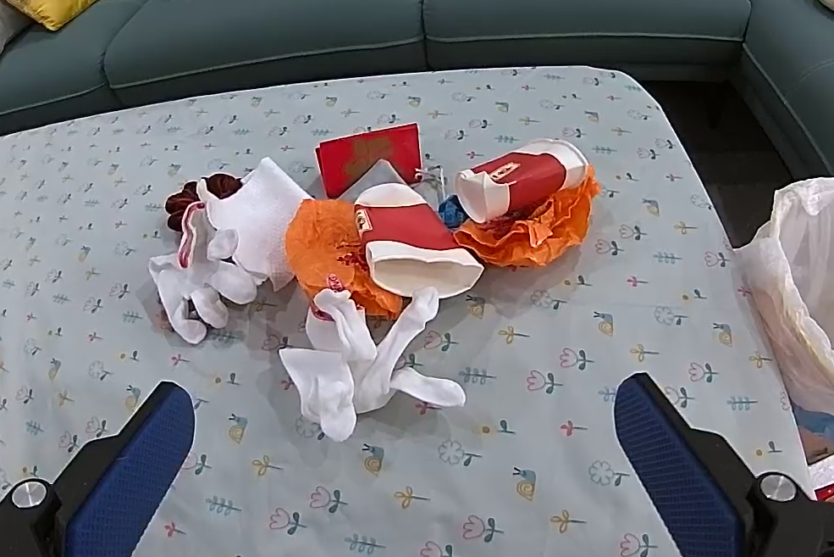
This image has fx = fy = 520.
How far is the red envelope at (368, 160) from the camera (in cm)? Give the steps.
Physical size ≈ 9.2 cm
Opposite edges: (319, 170), (419, 151)
Apparent size = √((419 - 319)² + (170 - 151)²) = 102 px
Depth = focal length × physical size / apparent size = 520 × 9.2 / 102 = 46.9 cm
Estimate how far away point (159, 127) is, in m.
0.599
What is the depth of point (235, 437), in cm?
32.7
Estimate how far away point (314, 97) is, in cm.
59.8
